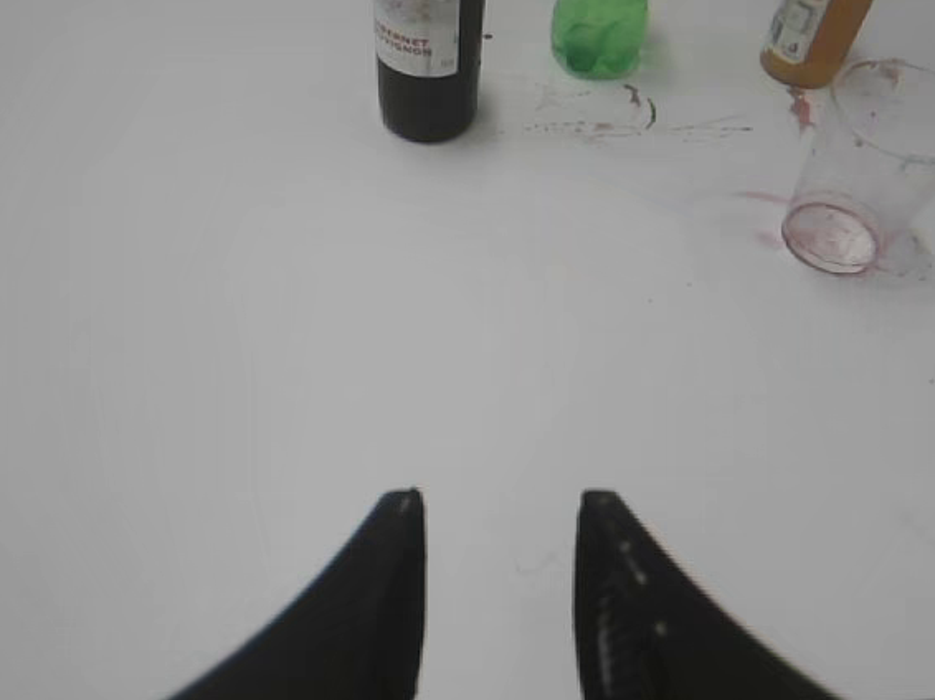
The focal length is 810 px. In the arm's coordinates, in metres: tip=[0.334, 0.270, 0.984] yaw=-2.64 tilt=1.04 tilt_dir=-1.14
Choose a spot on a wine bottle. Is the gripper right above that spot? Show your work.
Wine bottle: at (431, 47)
Going straight down, the gripper lands: below the image
Error right in the image ≈ -0.019 m
Error up in the image ≈ 0.350 m
Image right, in the arm's axes = (cos(yaw), sin(yaw)) = (cos(-2.64), sin(-2.64)) = (-0.877, -0.481)
Image up, in the arm's axes = (-sin(yaw), cos(yaw)) = (0.481, -0.877)
Move = error right × image right + error up × image up = -0.019 × (-0.877, -0.481) + 0.350 × (0.481, -0.877) = (0.185, -0.298) m
New position = tip + move = (0.334, 0.270) + (0.185, -0.298) = (0.519, -0.028) m
Length of the move = √(0.185² + (-0.298)²) = 0.351 m
Lined up (within 0.02 m)? 0.351 ≥ 0.02, so no
